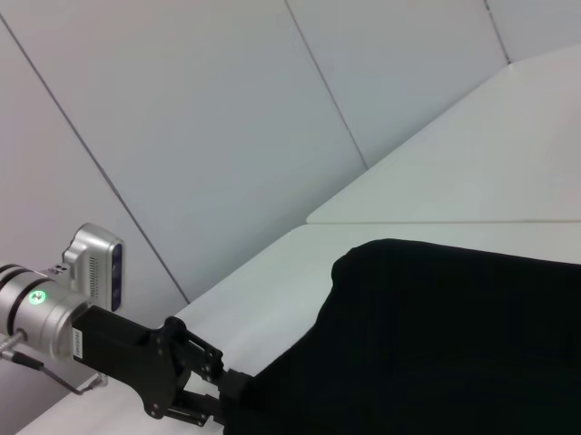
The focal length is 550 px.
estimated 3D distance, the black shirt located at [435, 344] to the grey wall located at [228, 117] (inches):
21.8
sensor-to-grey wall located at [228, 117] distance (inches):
33.8
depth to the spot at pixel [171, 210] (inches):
32.6
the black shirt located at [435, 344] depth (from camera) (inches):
16.1
